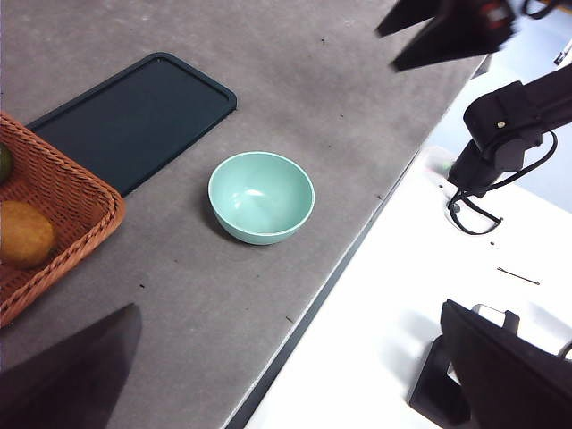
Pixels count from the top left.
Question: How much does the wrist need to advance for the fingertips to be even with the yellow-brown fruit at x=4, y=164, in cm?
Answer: around 31.9 centimetres

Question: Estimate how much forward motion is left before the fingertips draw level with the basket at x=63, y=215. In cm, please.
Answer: around 31.3 centimetres

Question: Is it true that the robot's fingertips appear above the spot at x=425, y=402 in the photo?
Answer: yes

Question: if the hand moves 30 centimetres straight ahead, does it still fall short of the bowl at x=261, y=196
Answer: yes

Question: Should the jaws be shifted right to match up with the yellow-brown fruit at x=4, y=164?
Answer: no

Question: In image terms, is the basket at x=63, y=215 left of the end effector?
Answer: yes

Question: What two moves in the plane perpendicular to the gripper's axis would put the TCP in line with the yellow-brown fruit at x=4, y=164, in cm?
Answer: left: 30.7 centimetres; down: 2.9 centimetres

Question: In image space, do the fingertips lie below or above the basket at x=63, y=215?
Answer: below

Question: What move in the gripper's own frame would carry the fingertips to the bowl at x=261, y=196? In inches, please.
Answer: left: 1.6 inches; down: 3.4 inches; forward: 15.1 inches

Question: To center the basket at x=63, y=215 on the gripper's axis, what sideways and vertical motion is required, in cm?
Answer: left: 25.1 centimetres; down: 8.6 centimetres

